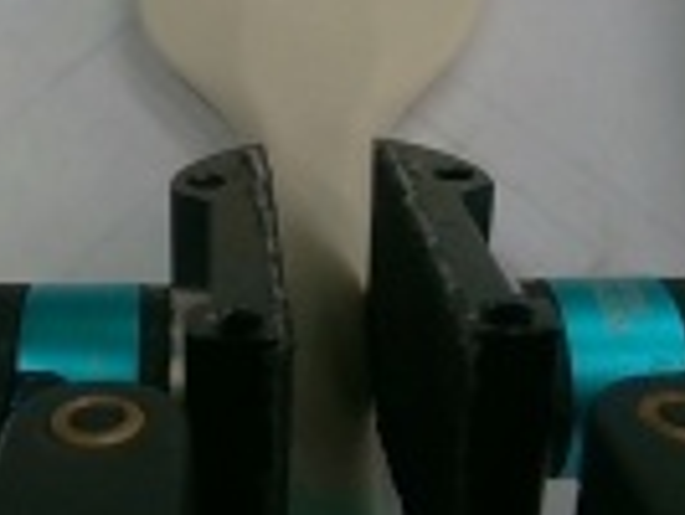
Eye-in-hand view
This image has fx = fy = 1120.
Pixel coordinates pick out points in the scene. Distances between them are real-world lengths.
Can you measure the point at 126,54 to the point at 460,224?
0.058 meters
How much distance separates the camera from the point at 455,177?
0.095 meters
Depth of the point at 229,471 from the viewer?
0.073 meters
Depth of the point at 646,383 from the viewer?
0.072 meters
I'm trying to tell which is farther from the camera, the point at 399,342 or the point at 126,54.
The point at 126,54
